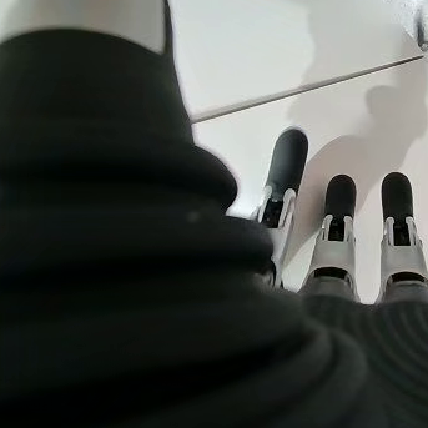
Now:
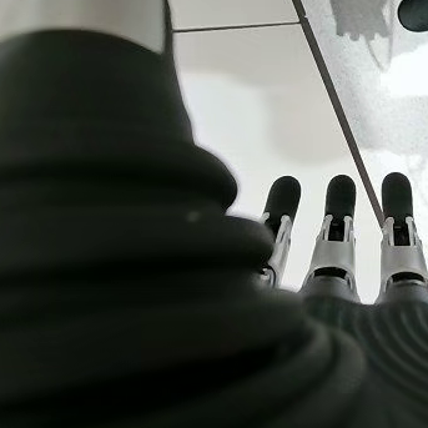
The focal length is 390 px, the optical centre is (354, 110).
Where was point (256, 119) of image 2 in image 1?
out of view
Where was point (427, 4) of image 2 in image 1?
out of view
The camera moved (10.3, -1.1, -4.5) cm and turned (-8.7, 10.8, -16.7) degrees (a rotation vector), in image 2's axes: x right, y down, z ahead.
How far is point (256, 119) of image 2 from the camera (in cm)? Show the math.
Same point in image 1: out of view, so can't triangulate
Estimated depth ≈ 38.2 cm
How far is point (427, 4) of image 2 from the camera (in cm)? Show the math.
Same point in image 1: out of view, so can't triangulate
Estimated depth ≈ 56.6 cm
